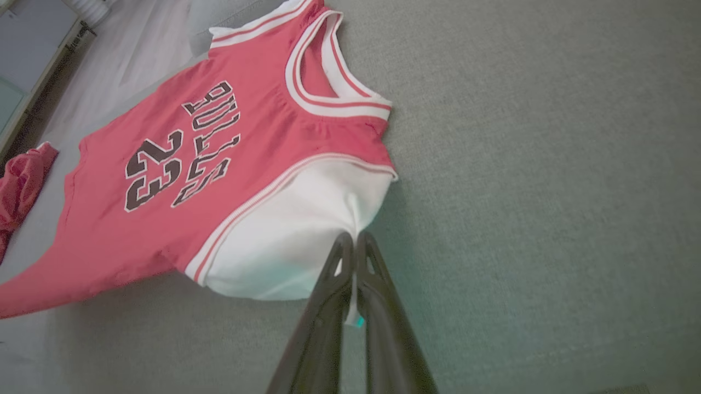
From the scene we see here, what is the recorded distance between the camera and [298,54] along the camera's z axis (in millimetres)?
270

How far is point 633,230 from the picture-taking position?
0.148m

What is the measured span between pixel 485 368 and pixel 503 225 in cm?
8.6

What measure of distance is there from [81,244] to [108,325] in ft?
0.340

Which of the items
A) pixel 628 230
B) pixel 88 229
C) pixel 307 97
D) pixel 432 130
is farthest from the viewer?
pixel 88 229

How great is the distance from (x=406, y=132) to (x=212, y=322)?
21.7 cm

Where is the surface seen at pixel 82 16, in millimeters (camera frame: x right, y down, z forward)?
(-2399, -1813, 2235)

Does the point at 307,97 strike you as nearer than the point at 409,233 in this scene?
No

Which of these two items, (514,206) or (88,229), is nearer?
(514,206)

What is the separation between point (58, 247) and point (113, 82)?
1.890 metres

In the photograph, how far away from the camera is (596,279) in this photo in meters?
0.148

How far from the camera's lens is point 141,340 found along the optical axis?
237 mm

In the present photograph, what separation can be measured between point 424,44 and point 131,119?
37.8 centimetres

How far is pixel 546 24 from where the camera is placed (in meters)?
0.207

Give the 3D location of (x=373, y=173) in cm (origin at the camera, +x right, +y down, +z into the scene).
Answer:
(1.4, -2.8, 16.8)

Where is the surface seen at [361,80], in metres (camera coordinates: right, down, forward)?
(0.010, -0.125, 0.243)

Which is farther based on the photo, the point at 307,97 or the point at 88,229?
the point at 88,229

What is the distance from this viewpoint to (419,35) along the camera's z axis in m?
0.243

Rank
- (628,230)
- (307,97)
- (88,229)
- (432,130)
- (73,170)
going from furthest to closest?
(73,170) > (88,229) > (307,97) > (432,130) > (628,230)

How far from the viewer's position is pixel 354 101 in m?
0.219

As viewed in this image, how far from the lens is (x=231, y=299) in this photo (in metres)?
0.216

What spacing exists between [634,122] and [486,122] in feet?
0.292

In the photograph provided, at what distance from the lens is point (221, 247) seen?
0.156 m
